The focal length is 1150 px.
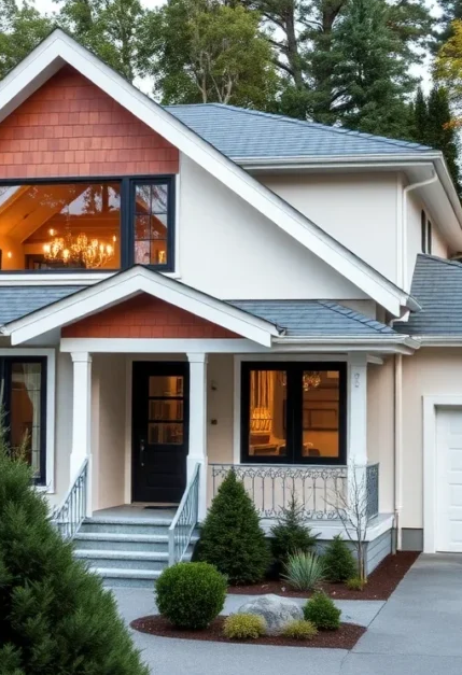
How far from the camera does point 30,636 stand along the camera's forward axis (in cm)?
525

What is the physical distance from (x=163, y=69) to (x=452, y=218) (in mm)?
22251

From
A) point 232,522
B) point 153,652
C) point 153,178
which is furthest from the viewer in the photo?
point 153,178

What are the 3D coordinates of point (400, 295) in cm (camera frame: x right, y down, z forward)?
(223, -55, 1529)

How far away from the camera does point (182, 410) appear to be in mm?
16826

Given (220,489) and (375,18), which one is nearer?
(220,489)

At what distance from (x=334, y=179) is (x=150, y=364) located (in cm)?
385

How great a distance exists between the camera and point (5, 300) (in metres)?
16.4

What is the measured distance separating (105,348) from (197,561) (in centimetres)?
306

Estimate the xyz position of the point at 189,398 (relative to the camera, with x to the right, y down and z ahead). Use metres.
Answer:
(-0.57, 0.84, 15.76)

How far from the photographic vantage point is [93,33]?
40.1 m

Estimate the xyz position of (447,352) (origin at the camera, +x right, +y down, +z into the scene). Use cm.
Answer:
(313, 22, 1676)

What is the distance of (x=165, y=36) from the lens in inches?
1594

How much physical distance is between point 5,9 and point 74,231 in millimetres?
27379

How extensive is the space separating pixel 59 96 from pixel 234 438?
18.5 feet

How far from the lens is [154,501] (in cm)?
1667

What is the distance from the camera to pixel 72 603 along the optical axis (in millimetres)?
5441

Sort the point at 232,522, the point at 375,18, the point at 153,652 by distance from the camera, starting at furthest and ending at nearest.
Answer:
the point at 375,18, the point at 232,522, the point at 153,652

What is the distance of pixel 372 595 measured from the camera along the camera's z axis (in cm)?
1323

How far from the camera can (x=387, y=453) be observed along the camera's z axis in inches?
663

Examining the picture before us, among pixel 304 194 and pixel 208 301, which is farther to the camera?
pixel 304 194

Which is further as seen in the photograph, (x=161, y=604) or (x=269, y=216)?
(x=269, y=216)

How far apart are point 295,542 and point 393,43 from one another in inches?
1098
